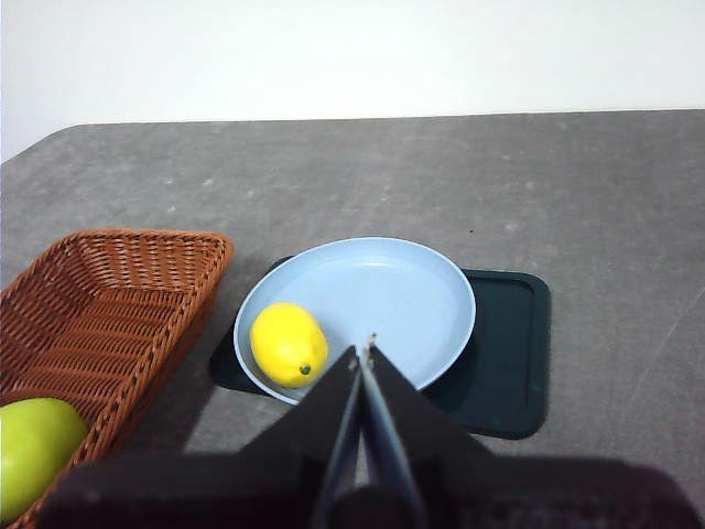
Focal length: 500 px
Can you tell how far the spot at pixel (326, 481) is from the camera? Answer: 7.9 centimetres
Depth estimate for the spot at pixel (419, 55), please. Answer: 69.8 centimetres
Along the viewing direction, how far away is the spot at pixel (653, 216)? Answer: 49.3 centimetres
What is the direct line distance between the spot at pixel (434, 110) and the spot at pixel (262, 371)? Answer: 51.9 centimetres
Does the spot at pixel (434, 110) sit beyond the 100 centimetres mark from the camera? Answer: no
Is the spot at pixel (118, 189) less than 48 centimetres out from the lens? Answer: no
